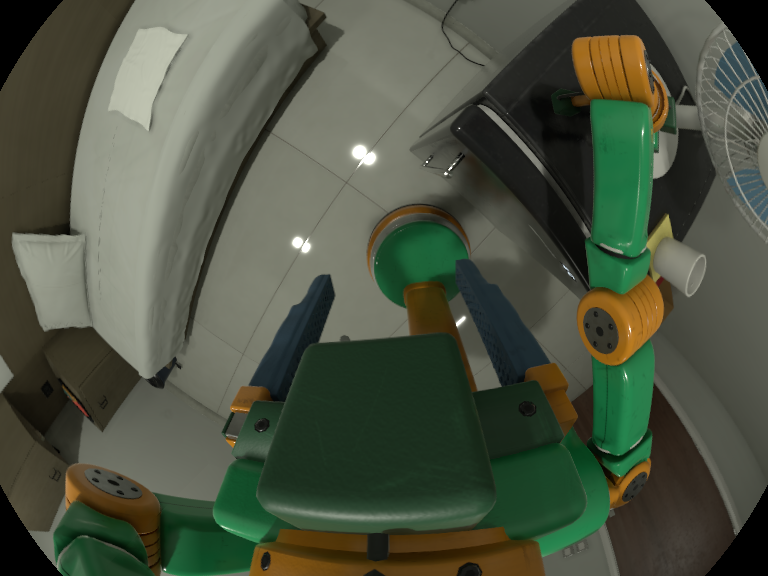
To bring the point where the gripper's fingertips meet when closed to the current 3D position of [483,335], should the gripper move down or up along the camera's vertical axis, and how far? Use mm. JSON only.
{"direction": "down", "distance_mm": 28}

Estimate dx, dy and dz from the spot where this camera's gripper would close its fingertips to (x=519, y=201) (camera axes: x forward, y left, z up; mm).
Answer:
(130, -173, 108)

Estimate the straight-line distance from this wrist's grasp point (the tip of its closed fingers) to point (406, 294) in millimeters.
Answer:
761

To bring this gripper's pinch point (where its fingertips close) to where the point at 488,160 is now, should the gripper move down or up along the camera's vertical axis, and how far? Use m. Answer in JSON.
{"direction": "up", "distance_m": 0.146}

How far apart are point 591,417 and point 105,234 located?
3.100 m

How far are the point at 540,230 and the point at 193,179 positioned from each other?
912mm

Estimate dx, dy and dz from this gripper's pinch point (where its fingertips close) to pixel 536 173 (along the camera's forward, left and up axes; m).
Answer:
(0.100, -0.187, 0.139)

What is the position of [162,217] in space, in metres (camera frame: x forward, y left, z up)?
(0.587, 0.696, 0.222)

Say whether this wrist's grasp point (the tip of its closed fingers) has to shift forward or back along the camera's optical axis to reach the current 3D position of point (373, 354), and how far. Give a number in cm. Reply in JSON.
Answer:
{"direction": "back", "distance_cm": 12.2}

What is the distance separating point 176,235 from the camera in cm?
70.2

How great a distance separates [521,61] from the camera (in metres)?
0.196

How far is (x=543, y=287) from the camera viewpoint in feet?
3.817

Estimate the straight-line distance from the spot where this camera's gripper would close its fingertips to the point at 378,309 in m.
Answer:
1.079

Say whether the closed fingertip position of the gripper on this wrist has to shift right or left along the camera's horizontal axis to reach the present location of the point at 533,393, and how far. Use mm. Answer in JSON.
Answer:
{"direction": "right", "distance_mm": 32}

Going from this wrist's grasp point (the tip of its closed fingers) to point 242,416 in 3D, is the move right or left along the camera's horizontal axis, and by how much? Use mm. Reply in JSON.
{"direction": "left", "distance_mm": 52}

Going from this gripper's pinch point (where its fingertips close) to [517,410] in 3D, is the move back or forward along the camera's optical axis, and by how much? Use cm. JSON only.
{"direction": "back", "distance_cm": 11.7}

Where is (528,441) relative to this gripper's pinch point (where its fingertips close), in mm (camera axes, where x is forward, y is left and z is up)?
(-125, -25, -40)

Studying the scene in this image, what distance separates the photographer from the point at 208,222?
0.860 metres

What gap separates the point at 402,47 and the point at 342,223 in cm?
78.2

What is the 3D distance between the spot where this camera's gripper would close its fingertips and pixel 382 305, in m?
1.065
